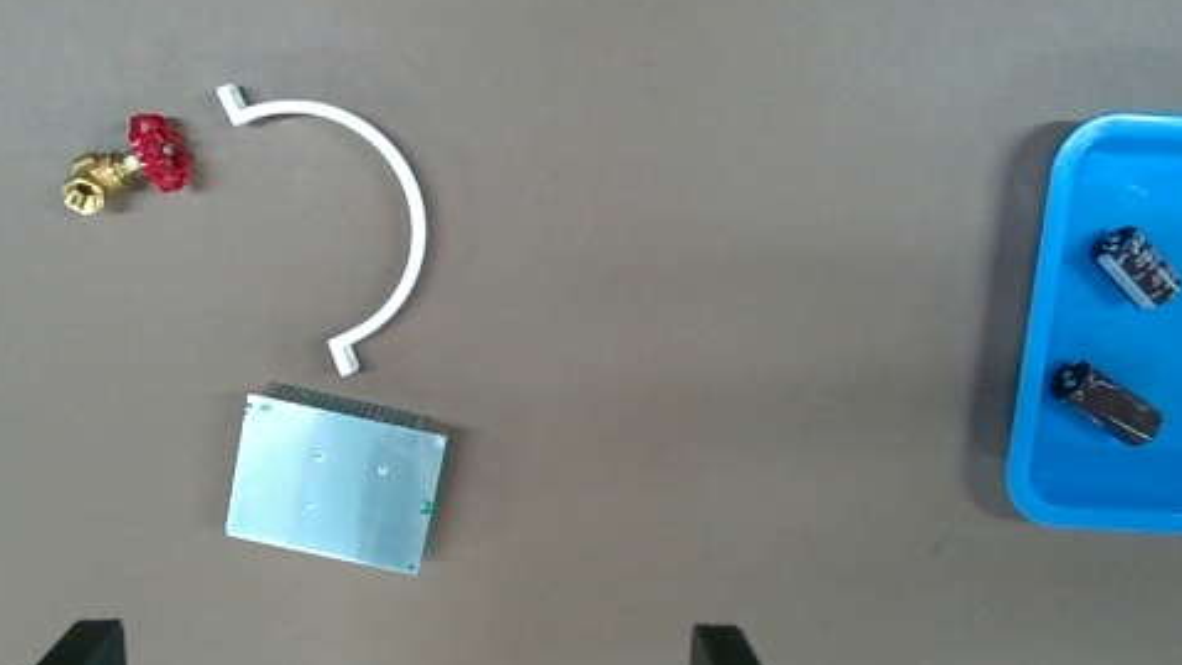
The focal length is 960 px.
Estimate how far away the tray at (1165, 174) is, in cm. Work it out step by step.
Physical size ≈ 26.1 cm
Opposite edges: (1127, 530), (1143, 118)
Size in pixels = sqrt((1143 - 1127)^2 + (530 - 118)^2) = 412 px
Distance = focal length * physical size / size in pixels = 960 * 26.1 / 412 = 60.8 cm
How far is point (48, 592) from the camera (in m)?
0.677
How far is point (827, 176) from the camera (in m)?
0.612
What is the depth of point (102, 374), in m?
0.648
